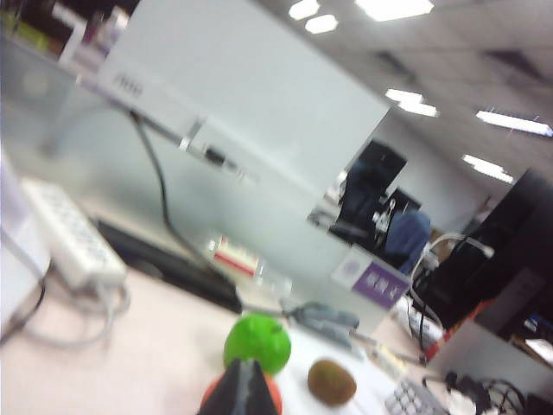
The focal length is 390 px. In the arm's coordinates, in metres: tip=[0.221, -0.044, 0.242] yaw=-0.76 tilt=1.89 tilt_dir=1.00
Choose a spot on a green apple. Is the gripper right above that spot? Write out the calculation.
Green apple: pixel (257, 337)
Going straight down, the gripper lands: below the image
Offset right in the image ≈ 0.067 m
Offset up in the image ≈ 0.348 m
Image right, in the arm's axes = (cos(yaw), sin(yaw)) = (cos(-0.76), sin(-0.76)) = (0.725, -0.689)
Image up, in the arm's axes = (-sin(yaw), cos(yaw)) = (0.689, 0.725)
Move = offset right * image right + offset up * image up = 0.067 * (0.725, -0.689) + 0.348 * (0.689, 0.725) = (0.288, 0.206) m
New position = tip + move = (0.221, -0.044) + (0.288, 0.206) = (0.509, 0.162) m
Distance to move = sqrt(0.288^2 + 0.206^2) = 0.354 m
Lined up (within 0.02 m)? 0.354 >= 0.02, so no
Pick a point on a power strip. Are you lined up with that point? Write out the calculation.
Power strip: pixel (85, 259)
Going straight down, the gripper lands: below the image
Offset right in the image ≈ -0.142 m
Offset up in the image ≈ 0.325 m
Image right, in the arm's axes = (cos(yaw), sin(yaw)) = (cos(-0.76), sin(-0.76)) = (0.725, -0.689)
Image up, in the arm's axes = (-sin(yaw), cos(yaw)) = (0.689, 0.725)
Move = offset right * image right + offset up * image up = -0.142 * (0.725, -0.689) + 0.325 * (0.689, 0.725) = (0.121, 0.333) m
New position = tip + move = (0.221, -0.044) + (0.121, 0.333) = (0.342, 0.289) m
Distance to move = sqrt(0.121^2 + 0.333^2) = 0.354 m
Lined up (within 0.02 m)? 0.354 >= 0.02, so no
